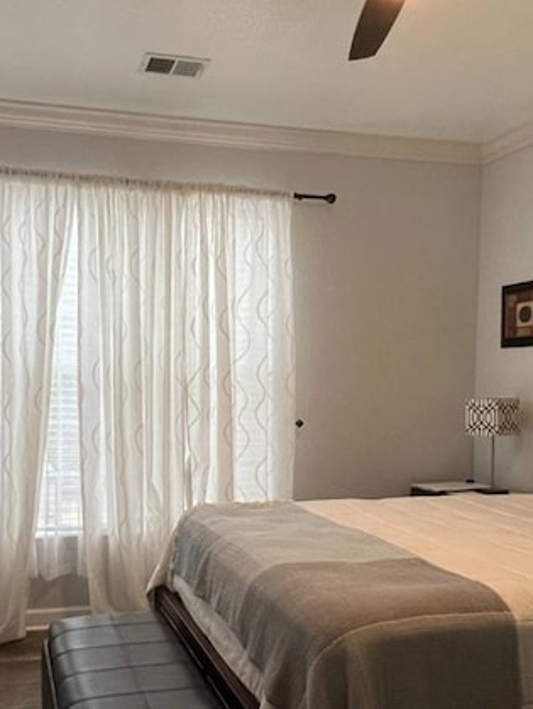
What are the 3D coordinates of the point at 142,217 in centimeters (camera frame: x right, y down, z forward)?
(-72, -77, 390)

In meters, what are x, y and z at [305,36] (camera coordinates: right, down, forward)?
(0.14, -1.38, 3.19)

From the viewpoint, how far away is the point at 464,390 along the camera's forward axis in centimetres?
478

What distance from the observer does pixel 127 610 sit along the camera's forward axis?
368 centimetres

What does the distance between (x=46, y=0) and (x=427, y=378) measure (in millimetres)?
3148

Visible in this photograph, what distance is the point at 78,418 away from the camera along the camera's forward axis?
3701mm

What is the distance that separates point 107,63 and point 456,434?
313cm

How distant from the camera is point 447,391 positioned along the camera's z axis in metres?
4.73

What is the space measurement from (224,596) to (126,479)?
5.30ft

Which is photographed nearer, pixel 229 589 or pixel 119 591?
pixel 229 589

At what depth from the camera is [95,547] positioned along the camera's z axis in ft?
11.9

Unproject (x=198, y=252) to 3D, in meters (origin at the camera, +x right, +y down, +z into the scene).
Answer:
(-0.41, -0.58, 4.02)

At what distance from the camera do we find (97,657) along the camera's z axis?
217cm

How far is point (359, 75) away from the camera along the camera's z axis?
144 inches

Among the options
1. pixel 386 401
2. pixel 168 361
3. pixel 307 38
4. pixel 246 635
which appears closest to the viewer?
pixel 246 635

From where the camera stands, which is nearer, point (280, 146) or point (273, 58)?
point (273, 58)

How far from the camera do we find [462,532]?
2.66 meters

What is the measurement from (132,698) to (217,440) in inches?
84.0

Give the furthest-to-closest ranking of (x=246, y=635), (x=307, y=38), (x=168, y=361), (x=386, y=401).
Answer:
(x=386, y=401), (x=168, y=361), (x=307, y=38), (x=246, y=635)

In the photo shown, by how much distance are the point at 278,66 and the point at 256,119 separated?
2.20 ft

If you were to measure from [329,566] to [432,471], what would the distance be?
2754mm

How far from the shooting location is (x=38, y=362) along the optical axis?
3.58 meters
